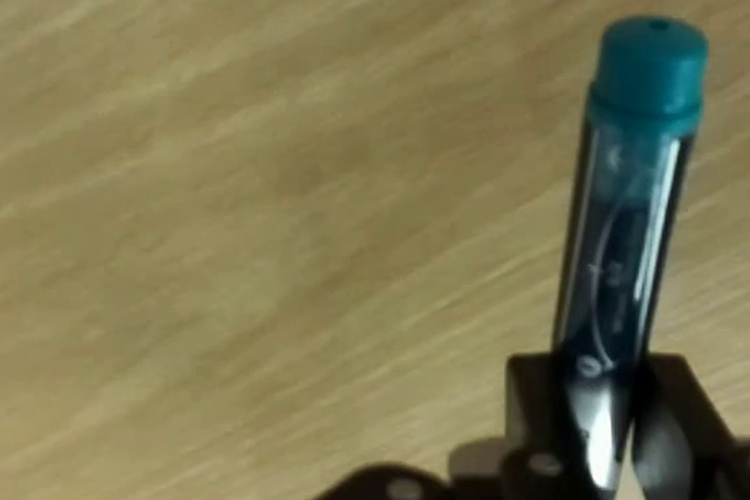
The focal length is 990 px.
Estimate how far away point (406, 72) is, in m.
0.189
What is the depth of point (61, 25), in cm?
18.1
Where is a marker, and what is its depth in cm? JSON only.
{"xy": [643, 95], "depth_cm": 13.3}
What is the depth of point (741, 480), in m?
0.124
